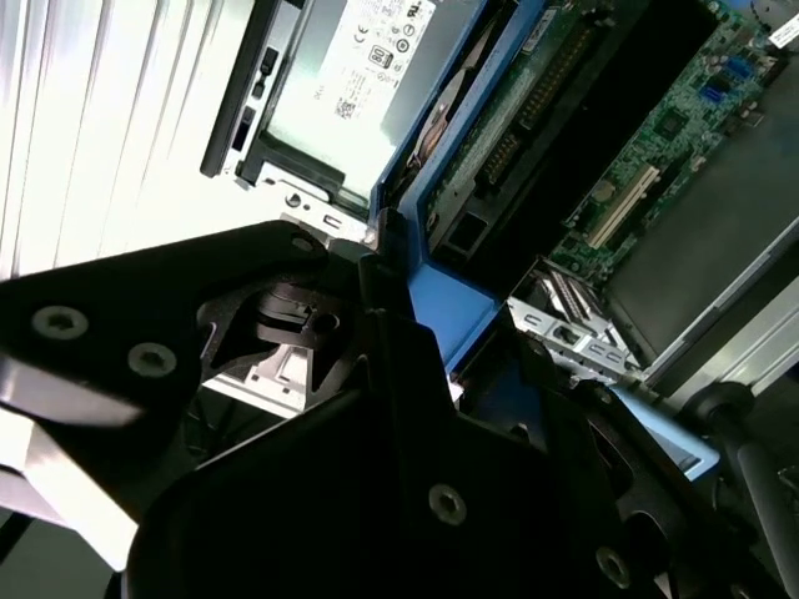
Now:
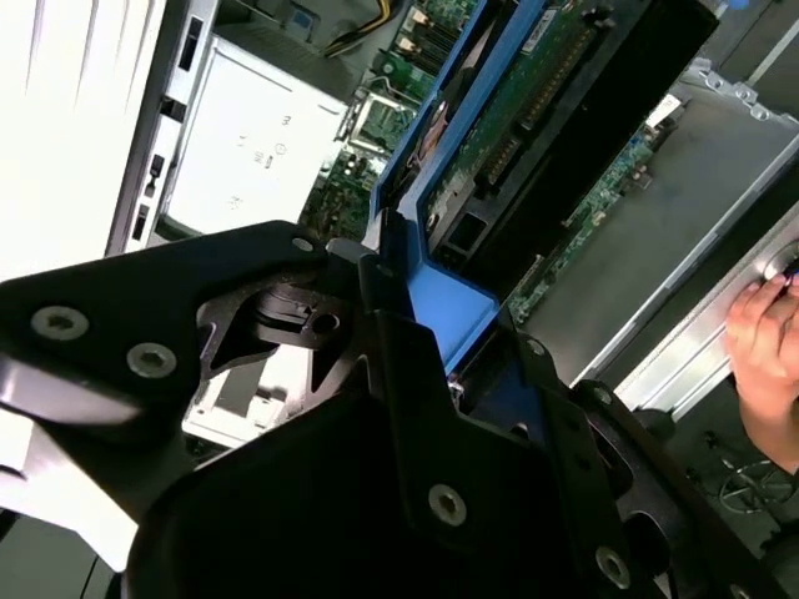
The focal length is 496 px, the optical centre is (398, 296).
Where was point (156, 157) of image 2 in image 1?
[269, 50]
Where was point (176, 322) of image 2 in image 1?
on the gripper
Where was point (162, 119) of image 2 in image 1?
[281, 4]
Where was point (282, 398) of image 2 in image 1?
hidden
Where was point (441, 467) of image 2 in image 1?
on the gripper
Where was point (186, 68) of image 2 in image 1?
out of view
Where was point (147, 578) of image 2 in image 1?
on the gripper
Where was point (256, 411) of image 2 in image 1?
hidden
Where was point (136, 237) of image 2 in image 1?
[237, 146]
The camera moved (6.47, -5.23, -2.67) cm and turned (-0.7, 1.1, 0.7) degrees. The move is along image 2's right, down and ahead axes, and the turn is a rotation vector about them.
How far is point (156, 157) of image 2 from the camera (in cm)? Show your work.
Same point in image 1: (269, 50)
Lens distortion: small
With the camera's turn undone = (269, 50) rotated by (0.7, -1.1, -0.7) degrees = (255, 43)
Disparity in y = 43 - 157 = -114 px
Pixels from centre = 43 - 296 = -253 px
Depth = (focal length * move down - pixels from centre * move ahead) / disparity = (496 * (-5.23) - (-253) * (-2.67)) / (-114) = (-2594.08 - 675.51) / (-114) = -3269.59 / (-114) = 28.7 cm
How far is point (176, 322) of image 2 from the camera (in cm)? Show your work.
Same point in image 1: it moves with the camera, so can't triangulate
Depth: about 7.6 cm
